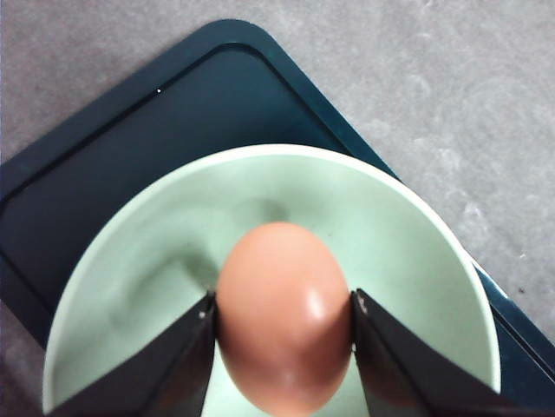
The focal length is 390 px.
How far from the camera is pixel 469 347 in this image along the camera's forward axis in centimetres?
13.1

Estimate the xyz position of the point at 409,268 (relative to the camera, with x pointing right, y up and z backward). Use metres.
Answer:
(0.046, -0.023, -0.150)

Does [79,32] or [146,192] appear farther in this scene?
[79,32]

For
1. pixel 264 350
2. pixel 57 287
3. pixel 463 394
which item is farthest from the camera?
pixel 57 287

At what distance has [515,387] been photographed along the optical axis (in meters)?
0.19

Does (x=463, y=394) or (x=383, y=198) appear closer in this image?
(x=463, y=394)

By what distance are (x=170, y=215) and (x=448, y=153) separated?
14.9cm

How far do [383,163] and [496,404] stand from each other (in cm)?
13.7

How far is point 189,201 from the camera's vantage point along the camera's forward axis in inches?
5.32

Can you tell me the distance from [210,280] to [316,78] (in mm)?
115

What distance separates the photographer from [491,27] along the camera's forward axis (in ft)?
0.75

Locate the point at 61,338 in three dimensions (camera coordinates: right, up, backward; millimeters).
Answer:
(-65, -37, -112)

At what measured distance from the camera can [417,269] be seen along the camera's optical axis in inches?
5.80

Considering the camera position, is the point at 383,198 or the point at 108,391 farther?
the point at 383,198

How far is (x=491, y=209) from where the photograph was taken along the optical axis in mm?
207

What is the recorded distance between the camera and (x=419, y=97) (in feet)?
0.70

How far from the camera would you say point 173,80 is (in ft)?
0.61

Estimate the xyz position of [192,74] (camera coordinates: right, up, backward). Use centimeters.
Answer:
(-4.7, 6.4, -19.0)

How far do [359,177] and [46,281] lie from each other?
0.441 ft

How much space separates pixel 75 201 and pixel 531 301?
223 millimetres

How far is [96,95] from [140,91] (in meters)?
0.02

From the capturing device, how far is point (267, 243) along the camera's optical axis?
119mm

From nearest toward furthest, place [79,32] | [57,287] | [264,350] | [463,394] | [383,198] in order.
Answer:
[463,394] < [264,350] < [383,198] < [57,287] < [79,32]
